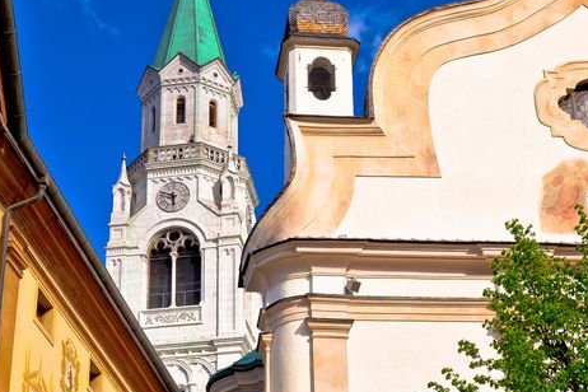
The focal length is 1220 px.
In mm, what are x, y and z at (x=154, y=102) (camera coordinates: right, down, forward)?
(-9075, -6083, 79641)

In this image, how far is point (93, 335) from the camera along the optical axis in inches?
841

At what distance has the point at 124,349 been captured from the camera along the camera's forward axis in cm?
2297

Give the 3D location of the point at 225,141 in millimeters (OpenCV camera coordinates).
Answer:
(-4388, -3472, 78831)

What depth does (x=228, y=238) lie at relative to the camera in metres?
70.6

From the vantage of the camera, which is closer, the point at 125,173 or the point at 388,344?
the point at 388,344

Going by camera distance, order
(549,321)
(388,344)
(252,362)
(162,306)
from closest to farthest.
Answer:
(549,321)
(388,344)
(252,362)
(162,306)

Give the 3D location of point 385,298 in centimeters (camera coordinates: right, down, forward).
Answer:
(170, 193, 2304)

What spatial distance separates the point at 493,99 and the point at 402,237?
3.85m

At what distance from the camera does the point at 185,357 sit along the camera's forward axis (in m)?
66.6

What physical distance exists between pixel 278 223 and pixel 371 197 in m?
1.99

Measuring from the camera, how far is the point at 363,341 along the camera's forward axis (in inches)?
893

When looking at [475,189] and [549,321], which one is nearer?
[549,321]

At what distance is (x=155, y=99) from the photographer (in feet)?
261

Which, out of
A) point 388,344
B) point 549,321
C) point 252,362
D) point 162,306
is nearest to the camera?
point 549,321

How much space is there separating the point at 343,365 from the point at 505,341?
6.23 m

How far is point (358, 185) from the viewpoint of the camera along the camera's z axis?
960 inches

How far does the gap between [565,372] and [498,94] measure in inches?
431

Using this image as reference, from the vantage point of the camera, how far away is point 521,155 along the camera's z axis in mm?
24904

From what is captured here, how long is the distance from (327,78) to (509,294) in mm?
10144

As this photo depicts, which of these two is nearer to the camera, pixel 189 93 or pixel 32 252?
pixel 32 252

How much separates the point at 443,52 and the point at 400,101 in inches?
62.5

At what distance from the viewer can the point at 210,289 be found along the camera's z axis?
69.2 metres
